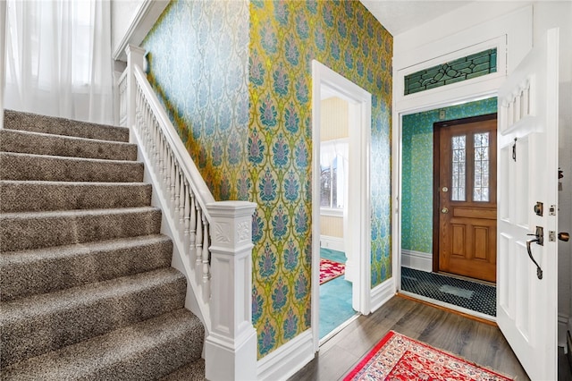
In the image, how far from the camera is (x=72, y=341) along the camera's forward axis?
1.29 metres

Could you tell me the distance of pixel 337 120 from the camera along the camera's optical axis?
473cm

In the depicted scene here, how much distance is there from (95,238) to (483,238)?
4.18 m

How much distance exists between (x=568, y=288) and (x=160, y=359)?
9.52 ft

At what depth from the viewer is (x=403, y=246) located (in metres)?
4.03

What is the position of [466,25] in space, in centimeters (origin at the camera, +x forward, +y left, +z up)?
(248, -173, 158)

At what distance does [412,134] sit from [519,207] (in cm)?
237

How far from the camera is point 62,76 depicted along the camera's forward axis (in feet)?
11.0

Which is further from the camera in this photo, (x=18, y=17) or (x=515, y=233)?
(x=18, y=17)

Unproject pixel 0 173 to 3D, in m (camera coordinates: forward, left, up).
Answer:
(1.77, 1.95, 0.11)

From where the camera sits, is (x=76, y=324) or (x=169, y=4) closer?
(x=76, y=324)

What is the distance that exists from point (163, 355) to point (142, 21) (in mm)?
3122

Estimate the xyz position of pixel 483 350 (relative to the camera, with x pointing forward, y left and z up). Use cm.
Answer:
(195, -149, -120)

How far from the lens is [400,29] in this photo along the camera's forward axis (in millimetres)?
2832

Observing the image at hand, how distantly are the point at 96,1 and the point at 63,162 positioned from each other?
3049 millimetres

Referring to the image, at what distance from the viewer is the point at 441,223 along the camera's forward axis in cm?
372

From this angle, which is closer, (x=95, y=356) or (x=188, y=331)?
(x=95, y=356)

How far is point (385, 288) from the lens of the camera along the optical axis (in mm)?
2814

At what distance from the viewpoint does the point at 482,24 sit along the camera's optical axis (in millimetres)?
2389

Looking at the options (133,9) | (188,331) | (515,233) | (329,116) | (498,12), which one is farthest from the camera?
(329,116)

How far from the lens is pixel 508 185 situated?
80.5 inches

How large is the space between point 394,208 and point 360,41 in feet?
5.87

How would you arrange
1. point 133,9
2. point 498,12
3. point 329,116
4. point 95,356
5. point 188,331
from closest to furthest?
point 95,356
point 188,331
point 498,12
point 133,9
point 329,116
